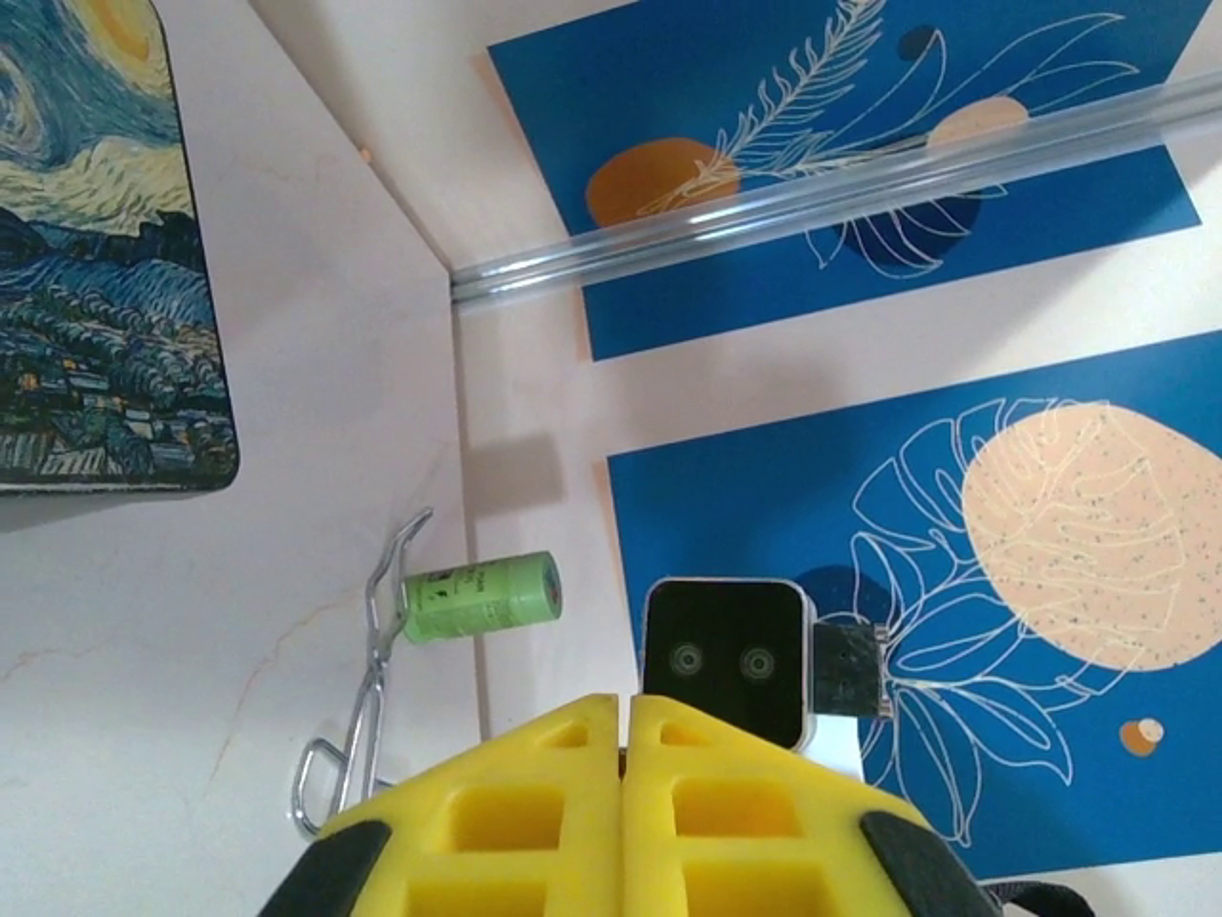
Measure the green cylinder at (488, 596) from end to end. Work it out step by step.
Real span ≈ 10.9 cm
Edges: (405, 612), (559, 583)
Span in pixels = sqrt((559 - 405)^2 + (612 - 583)^2) = 157 px
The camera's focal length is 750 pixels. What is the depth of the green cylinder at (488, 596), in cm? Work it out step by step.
Depth = focal length * real span / span in pixels = 750 * 10.9 / 157 = 52.1 cm
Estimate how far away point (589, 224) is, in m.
0.814
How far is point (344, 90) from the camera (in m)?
0.608
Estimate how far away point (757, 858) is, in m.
0.059
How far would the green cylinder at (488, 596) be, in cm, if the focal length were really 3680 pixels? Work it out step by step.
Depth = focal length * real span / span in pixels = 3680 * 10.9 / 157 = 255.5 cm
